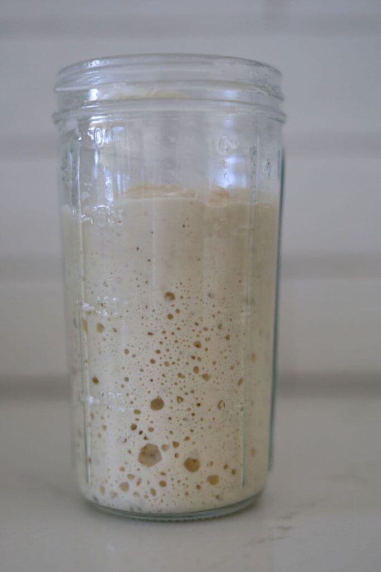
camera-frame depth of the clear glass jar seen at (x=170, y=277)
36.8 cm.
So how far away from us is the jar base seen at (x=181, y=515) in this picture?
37.5 cm.
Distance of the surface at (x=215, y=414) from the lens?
37.7 cm.
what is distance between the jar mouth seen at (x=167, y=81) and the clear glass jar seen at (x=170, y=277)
7.2 cm.
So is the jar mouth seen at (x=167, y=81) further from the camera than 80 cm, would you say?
No.
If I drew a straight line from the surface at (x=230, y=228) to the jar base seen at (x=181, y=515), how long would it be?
10.7 cm.
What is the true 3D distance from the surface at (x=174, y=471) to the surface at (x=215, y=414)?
2.6 cm.
